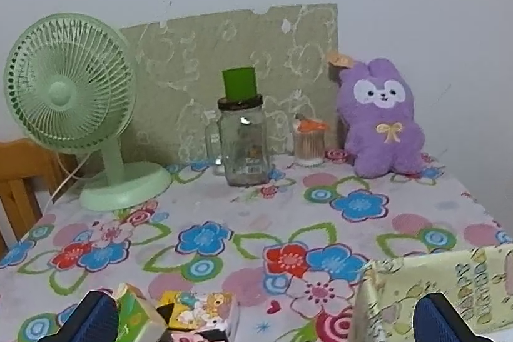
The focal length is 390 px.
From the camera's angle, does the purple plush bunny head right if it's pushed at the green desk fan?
no
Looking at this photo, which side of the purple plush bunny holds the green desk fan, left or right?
left
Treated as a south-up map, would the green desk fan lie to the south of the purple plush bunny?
yes
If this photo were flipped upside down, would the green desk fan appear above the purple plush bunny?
no
